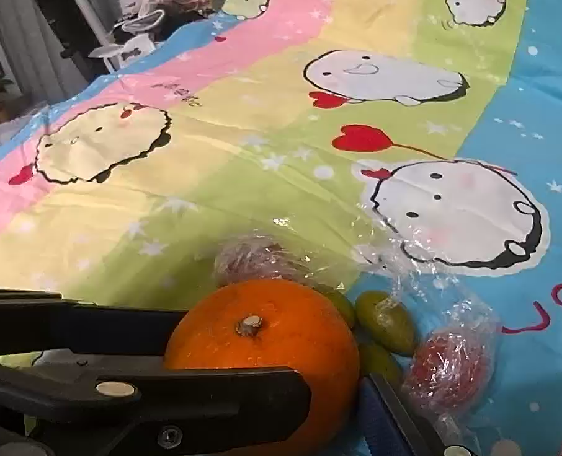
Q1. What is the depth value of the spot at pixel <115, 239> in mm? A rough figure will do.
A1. 214

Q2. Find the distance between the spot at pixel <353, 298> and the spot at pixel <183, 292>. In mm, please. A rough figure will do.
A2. 80

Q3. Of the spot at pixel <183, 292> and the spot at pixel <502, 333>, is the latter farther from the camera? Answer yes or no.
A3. No.

